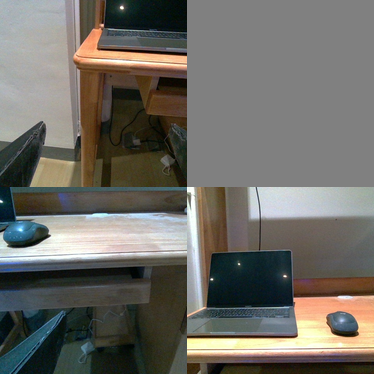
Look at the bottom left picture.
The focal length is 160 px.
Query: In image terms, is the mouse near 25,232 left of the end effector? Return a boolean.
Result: true
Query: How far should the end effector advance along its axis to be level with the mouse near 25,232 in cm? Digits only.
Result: 20.6
